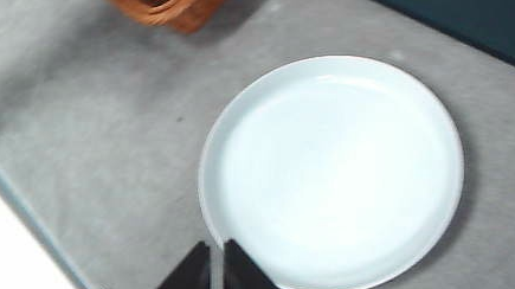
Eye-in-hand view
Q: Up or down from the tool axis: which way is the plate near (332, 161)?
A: Down.
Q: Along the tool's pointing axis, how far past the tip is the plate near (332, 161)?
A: 25.7 cm.
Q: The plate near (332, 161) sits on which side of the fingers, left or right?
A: Right.
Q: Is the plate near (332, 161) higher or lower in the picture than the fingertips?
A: Higher.
